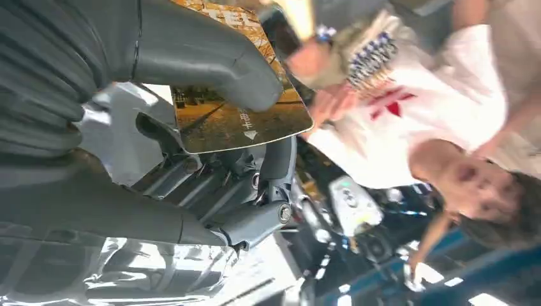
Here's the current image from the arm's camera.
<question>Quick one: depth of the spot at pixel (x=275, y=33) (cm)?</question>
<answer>That's 52.4 cm.</answer>
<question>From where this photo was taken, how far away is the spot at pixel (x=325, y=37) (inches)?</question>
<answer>About 24.4 in from the camera.</answer>
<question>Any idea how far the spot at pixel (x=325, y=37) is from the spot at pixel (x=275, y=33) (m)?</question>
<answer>Best guess: 0.152 m.</answer>
